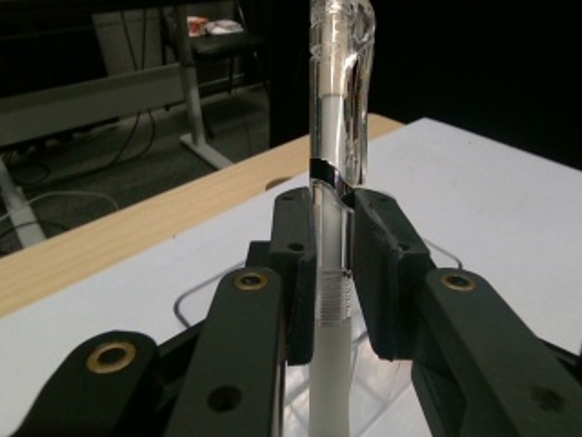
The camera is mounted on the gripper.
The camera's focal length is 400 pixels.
the surface at <206, 170> depth value (cm) = 167
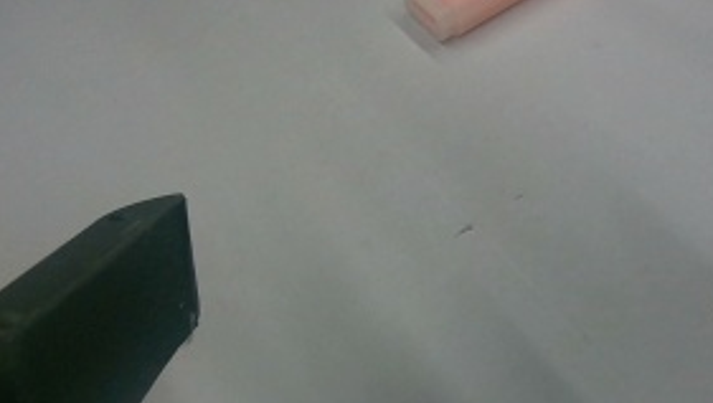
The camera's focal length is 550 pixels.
the surface at <130, 280> depth value (cm) = 8
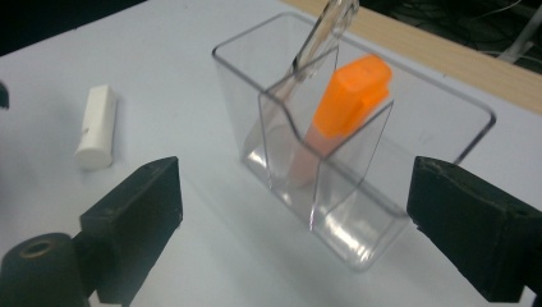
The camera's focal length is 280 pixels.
the surface at <370, 86> depth value (cm) = 11
